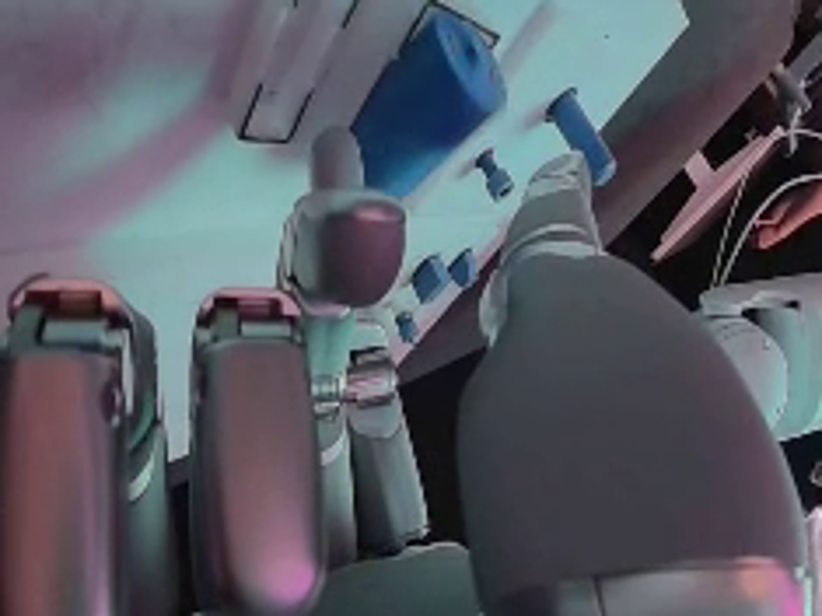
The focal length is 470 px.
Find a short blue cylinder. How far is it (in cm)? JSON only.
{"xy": [442, 85], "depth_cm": 12.8}
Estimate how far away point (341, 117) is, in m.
0.145
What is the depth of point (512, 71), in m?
0.201
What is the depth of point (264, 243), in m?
0.193
